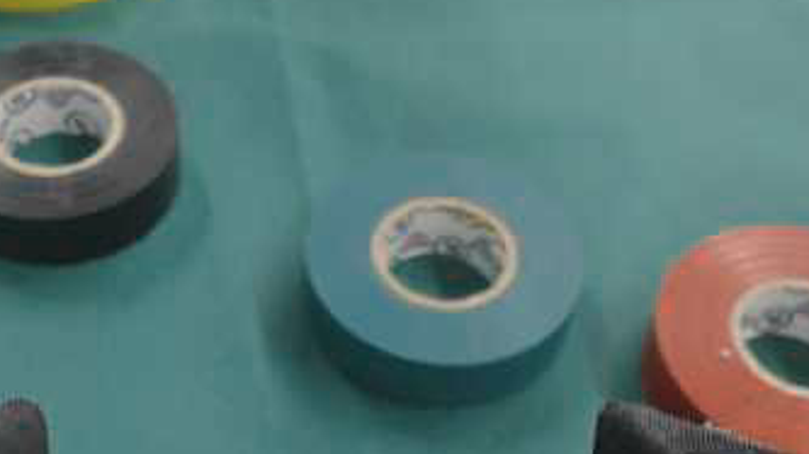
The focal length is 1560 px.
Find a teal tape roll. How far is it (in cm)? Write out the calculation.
Position in the image: (445, 275)
Edge pixels: (309, 279), (579, 279)
Apparent size = 579 - 309 = 270 px
Real size ≈ 6.8 cm
Depth = focal length · real size / apparent size = 1560 · 6.8 / 270 = 39.3 cm
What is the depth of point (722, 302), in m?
0.39
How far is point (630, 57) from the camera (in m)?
0.47
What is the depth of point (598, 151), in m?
0.45
